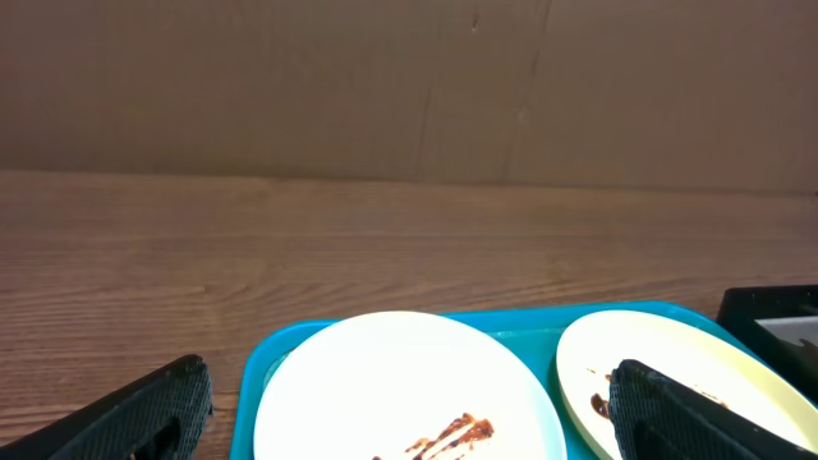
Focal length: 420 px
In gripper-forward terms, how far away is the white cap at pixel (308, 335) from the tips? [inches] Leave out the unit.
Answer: No white cap in view
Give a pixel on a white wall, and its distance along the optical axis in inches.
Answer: Can't see any white wall
